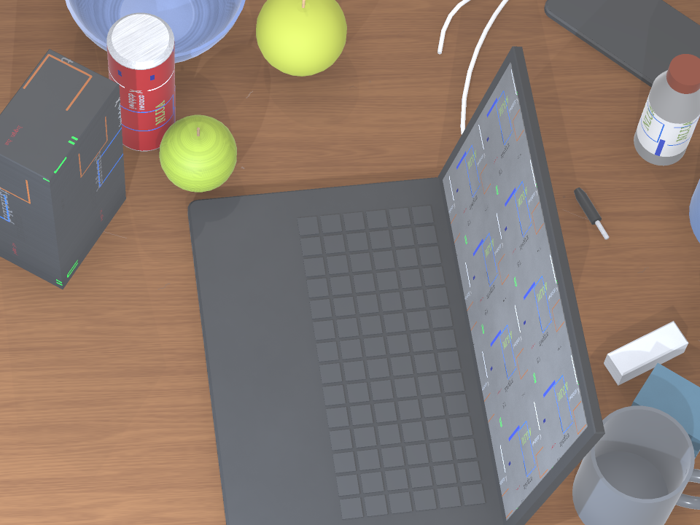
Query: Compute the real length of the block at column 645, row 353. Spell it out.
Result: Seven centimetres
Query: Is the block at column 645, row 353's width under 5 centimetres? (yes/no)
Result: Yes
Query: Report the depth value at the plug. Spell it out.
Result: One hundred seventy-five centimetres
